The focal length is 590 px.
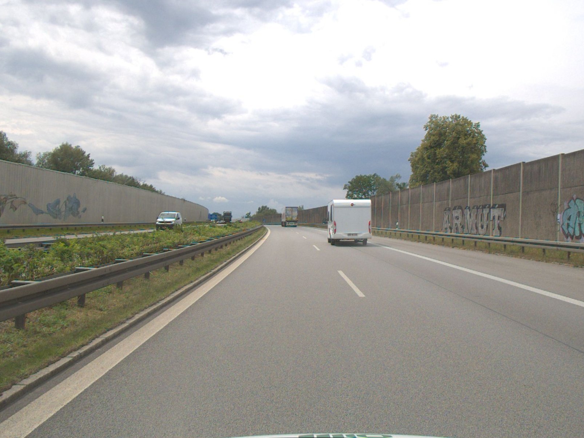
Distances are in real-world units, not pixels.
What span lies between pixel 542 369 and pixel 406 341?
1810 mm

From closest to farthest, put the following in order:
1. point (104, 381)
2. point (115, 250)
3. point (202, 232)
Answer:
1. point (104, 381)
2. point (115, 250)
3. point (202, 232)

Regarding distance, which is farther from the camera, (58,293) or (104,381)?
(58,293)

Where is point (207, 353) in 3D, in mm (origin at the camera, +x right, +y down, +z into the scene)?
(-977, 1487, 6907)

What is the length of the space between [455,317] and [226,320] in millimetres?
3555

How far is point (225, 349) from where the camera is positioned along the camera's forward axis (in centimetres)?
711

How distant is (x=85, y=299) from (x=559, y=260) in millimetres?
17524

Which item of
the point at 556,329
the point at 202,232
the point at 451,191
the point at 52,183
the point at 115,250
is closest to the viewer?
the point at 556,329

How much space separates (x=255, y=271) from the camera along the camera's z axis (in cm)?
1788

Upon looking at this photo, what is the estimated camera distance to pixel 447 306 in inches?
407

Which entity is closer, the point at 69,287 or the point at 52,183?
the point at 69,287

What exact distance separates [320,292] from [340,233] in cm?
2086

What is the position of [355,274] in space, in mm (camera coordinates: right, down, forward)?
(1789, 1478, 16508)

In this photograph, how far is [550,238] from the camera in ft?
85.6

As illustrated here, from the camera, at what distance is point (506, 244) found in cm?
2750

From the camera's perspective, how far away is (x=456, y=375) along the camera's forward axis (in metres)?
5.73

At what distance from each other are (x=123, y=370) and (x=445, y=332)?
421cm

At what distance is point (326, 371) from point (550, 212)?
23141 millimetres

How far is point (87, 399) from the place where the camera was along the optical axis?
5.13 m

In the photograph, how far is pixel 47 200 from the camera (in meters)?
44.9

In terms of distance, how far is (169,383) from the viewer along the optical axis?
553 centimetres

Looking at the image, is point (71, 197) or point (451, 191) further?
point (71, 197)

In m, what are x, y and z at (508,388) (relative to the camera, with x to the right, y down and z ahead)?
(1.98, 1.48, 5.33)
